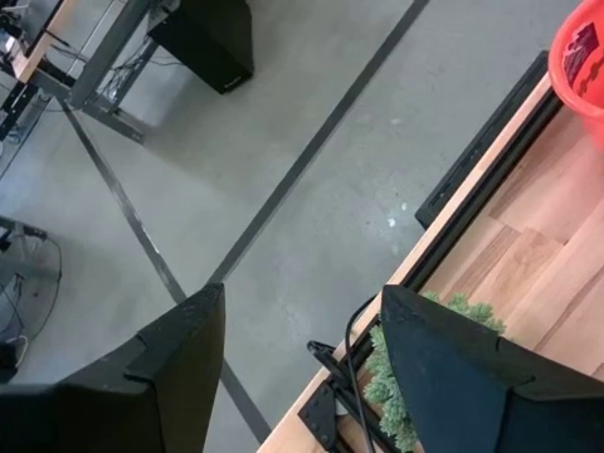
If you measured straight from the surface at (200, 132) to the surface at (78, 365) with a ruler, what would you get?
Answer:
5.2 feet
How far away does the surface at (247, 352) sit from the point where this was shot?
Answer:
5.5 feet
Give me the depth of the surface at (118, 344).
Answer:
7.2 feet
